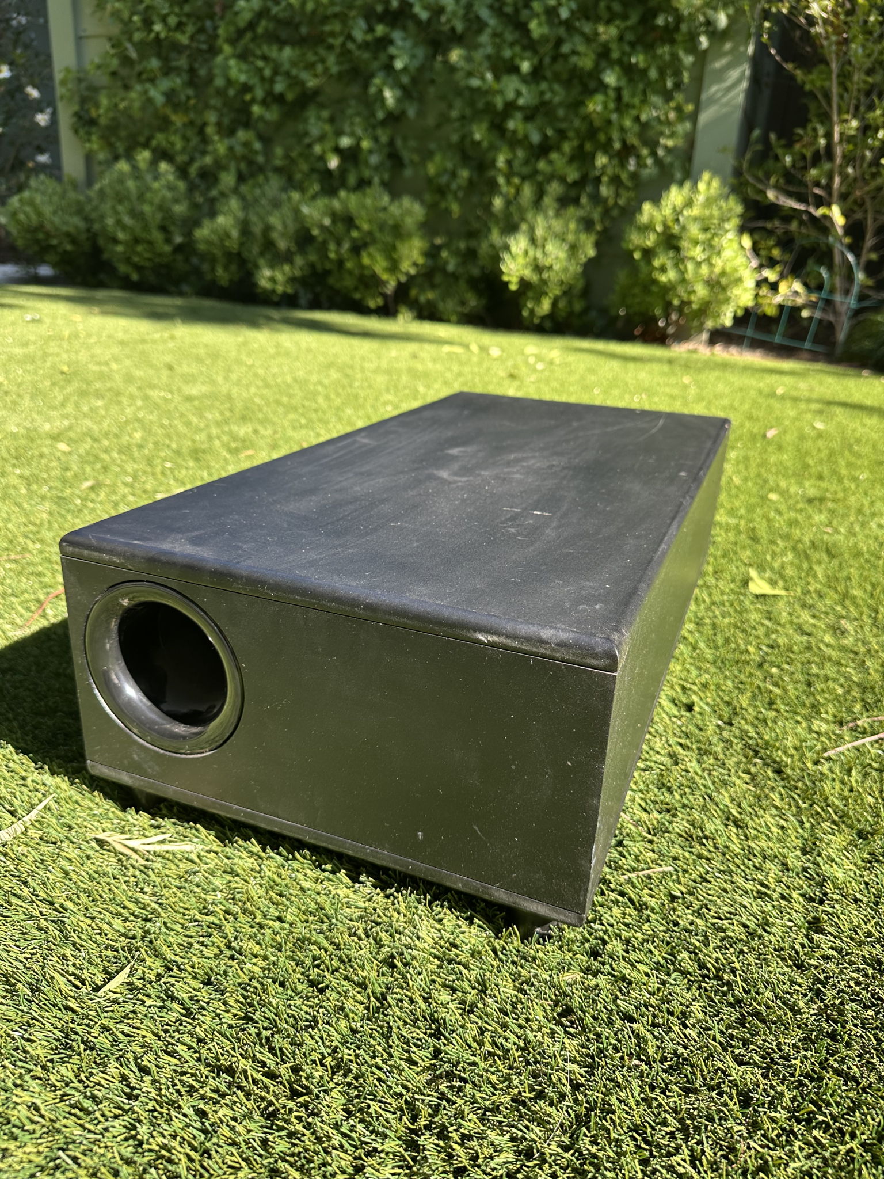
Can you estimate how wide the circular port opening at <163, 668> actually is?
A: 3.9 cm
B: 2.0 cm
C: 14.0 cm
D: 7.4 cm
=> D
I need to know which of the circular port opening at <163, 668> and the speaker cabinet front panel at <361, 732> is farther from the camera.
A: the circular port opening
B: the speaker cabinet front panel
=> A
What would the circular port opening at <163, 668> measure tip to tip?
A: 2.1 cm
B: 10.4 cm
C: 1.0 cm
D: 4.7 cm
=> B
Give the true size of the speaker cabinet front panel at <361, 732> along its longest axis.
A: 87.3 cm
B: 47.4 cm
C: 25.7 cm
=> C
